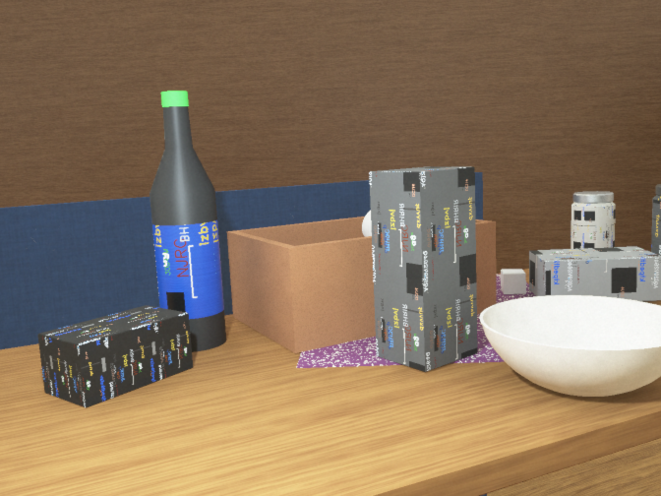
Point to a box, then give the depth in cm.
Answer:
(114, 354), 63.7 cm

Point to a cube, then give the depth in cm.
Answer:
(513, 281), 95.9 cm

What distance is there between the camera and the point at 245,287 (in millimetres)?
860

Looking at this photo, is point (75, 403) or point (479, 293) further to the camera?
point (479, 293)

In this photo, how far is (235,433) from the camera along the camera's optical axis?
1.791 feet

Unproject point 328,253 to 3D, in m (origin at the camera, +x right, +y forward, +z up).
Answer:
(-0.003, 0.748, -0.006)

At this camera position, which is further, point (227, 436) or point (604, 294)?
point (604, 294)

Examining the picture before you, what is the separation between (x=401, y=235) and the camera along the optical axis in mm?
659

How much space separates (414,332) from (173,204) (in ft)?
1.004

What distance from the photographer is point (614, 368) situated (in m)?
0.527

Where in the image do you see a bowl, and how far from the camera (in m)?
[587, 332], 0.680 m

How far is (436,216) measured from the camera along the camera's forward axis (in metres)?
0.648

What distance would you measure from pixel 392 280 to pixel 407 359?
0.083m

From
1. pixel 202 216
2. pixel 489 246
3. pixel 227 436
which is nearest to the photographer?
pixel 227 436

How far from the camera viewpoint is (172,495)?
1.485 ft

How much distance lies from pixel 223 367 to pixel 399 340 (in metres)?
0.193

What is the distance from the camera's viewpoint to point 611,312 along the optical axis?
0.676m

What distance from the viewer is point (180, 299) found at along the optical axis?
762 mm

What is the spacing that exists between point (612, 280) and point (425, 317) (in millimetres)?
372

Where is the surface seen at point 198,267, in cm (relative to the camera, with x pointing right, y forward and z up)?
(-15.3, 76.1, -2.2)
